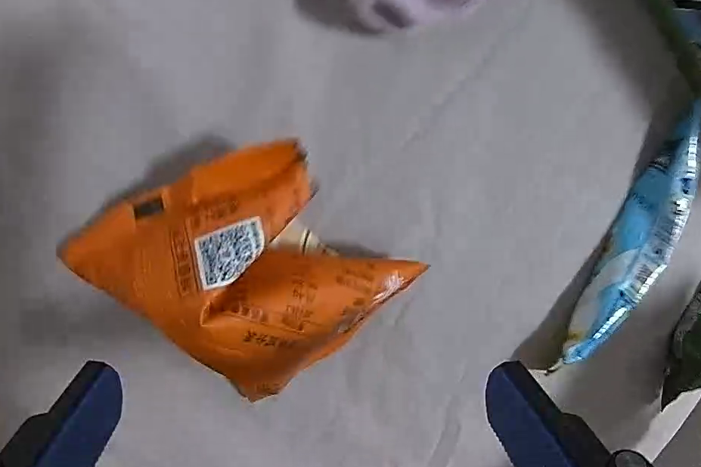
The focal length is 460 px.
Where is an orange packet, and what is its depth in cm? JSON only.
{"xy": [186, 254], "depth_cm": 15.0}
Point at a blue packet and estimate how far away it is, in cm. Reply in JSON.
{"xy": [644, 233], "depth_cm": 20.9}
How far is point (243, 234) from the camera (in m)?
0.152
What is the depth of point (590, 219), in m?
0.225
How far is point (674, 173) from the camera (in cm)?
19.9
